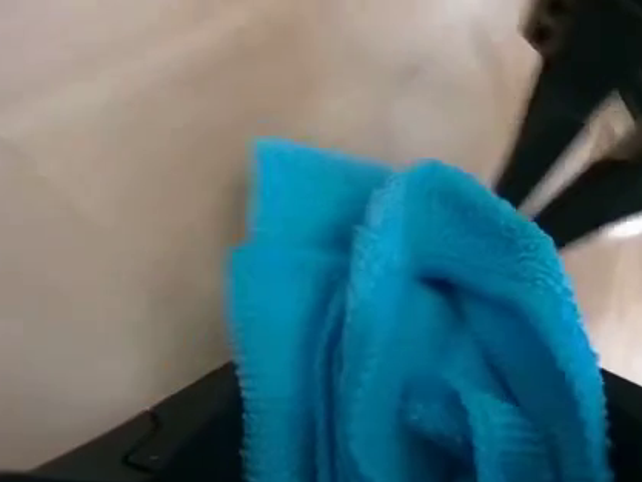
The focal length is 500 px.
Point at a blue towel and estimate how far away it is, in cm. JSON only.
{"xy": [421, 374], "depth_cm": 9.1}
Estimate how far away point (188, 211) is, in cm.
10.7
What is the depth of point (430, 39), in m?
0.187
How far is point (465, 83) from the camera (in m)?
0.196
